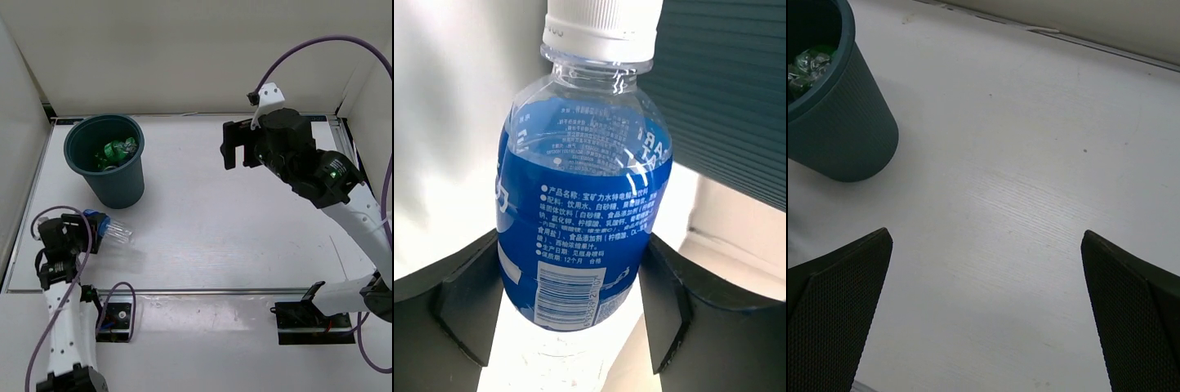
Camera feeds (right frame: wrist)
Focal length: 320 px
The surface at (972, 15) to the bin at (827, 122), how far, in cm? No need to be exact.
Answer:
44 centimetres or so.
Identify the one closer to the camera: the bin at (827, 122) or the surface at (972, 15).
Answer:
The bin at (827, 122).
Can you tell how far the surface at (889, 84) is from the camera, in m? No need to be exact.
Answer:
0.64 metres from the camera.
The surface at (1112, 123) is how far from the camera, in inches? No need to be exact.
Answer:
Maybe 22 inches.
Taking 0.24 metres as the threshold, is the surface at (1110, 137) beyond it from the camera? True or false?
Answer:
True
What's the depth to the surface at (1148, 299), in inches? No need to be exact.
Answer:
3 inches or so.
